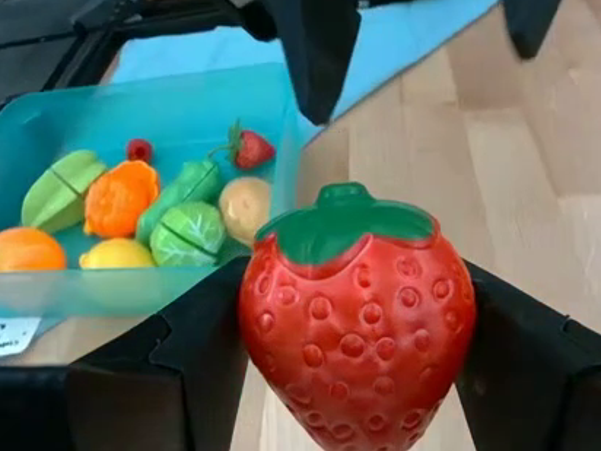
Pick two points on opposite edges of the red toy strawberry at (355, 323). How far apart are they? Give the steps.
Real size ~ 3.7 cm
Endpoints: (267, 381), (459, 257)
Size in pixels = sqrt((459 - 267)**2 + (381 - 257)**2) = 229 px
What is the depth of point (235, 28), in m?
0.55
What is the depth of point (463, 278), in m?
0.08
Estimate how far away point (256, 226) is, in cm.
30.9
